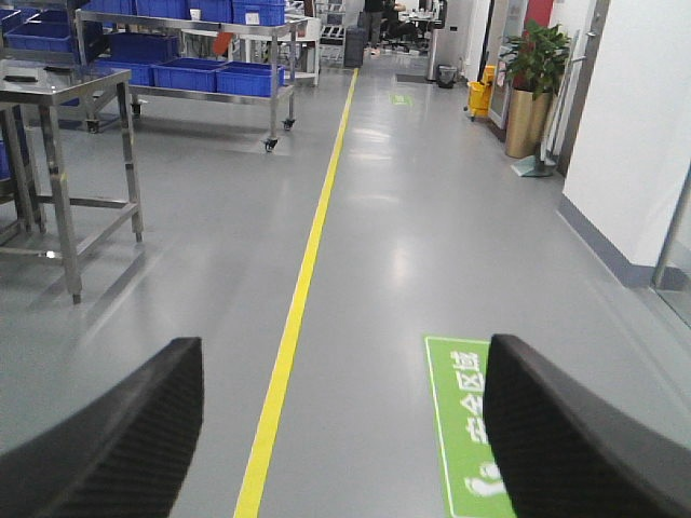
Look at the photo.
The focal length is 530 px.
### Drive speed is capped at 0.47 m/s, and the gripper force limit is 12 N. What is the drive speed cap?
The drive speed is capped at 0.47 m/s.

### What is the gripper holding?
The gripper isn't holding anything.

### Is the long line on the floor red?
No, it's yellow.

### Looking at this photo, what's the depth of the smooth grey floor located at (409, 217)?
3.05 m.

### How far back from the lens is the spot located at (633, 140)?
2.52 m.

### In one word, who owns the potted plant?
Unknown

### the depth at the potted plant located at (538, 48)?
4.03 m.

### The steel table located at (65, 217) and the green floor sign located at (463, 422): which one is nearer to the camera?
The green floor sign.

